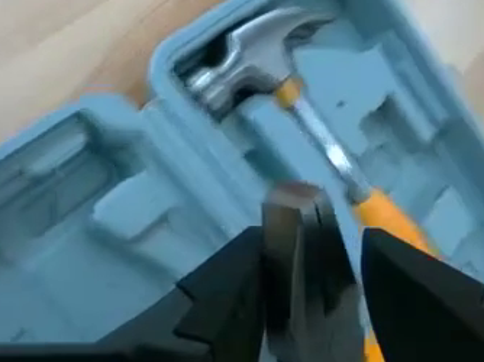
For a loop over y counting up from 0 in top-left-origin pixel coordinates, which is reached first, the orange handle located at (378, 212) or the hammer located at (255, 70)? The hammer.
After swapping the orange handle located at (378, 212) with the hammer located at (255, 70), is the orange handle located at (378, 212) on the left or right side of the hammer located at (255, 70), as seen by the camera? Left.
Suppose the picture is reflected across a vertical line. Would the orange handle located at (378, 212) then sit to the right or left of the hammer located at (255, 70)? Left.
